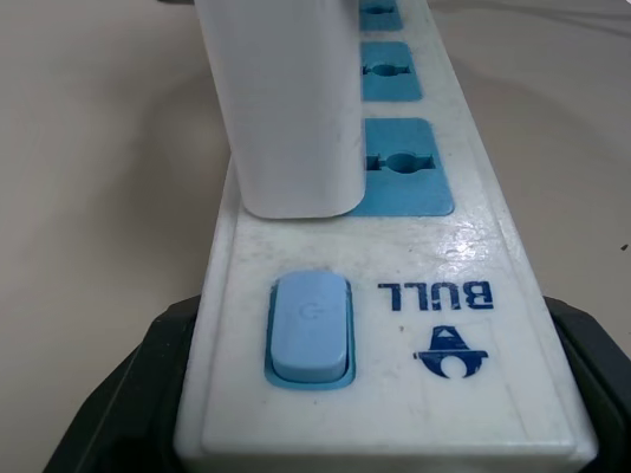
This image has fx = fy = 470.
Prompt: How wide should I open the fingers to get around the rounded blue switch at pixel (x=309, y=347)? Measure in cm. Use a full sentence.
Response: The estimated width of the rounded blue switch at pixel (x=309, y=347) is 1.2 cm.

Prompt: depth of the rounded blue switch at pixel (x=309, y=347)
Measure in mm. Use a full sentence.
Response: The z-distance from the camera to the rounded blue switch at pixel (x=309, y=347) is 66 mm.

